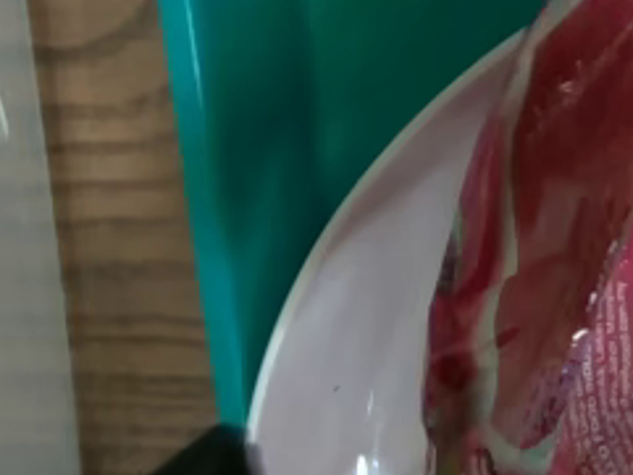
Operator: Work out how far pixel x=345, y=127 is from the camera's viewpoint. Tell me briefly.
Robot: In camera coordinates, pixel x=345, y=127 has a depth of 13.2 cm.
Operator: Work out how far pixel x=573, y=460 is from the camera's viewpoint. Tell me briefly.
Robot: In camera coordinates, pixel x=573, y=460 has a depth of 7.8 cm.
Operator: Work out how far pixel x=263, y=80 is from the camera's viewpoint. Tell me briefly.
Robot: In camera coordinates, pixel x=263, y=80 has a depth of 12.8 cm.
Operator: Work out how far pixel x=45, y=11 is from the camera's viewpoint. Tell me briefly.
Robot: In camera coordinates, pixel x=45, y=11 has a depth of 14.3 cm.
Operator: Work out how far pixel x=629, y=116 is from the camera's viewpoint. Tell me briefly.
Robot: In camera coordinates, pixel x=629, y=116 has a depth of 7.1 cm.
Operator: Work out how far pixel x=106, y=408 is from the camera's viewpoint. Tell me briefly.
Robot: In camera coordinates, pixel x=106, y=408 has a depth of 16.5 cm.
